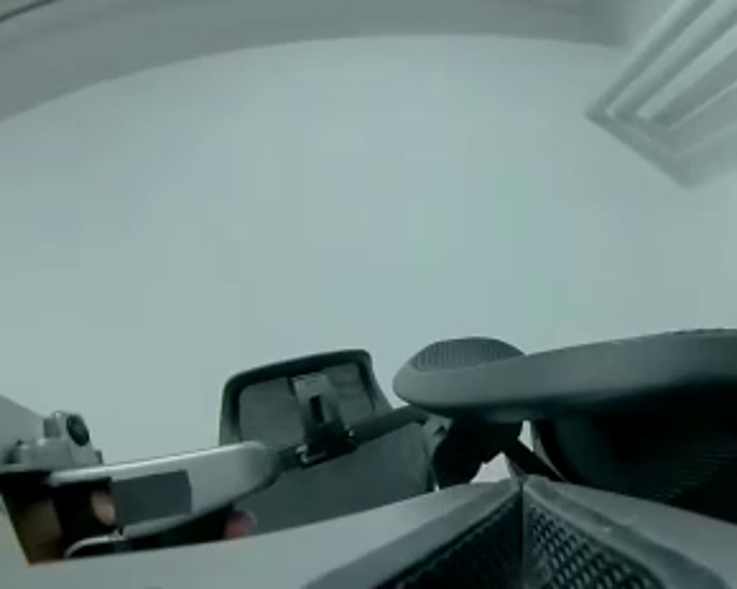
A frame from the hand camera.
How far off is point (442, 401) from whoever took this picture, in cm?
15.3 centimeters, roughly.
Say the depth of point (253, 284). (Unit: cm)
Somewhere near 143.4 centimeters.
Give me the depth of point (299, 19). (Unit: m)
It's about 1.756 meters away.
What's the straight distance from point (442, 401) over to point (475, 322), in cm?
They're about 128.0 centimeters apart.
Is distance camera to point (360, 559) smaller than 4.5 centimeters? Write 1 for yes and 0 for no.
0
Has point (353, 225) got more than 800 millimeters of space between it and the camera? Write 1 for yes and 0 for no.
1
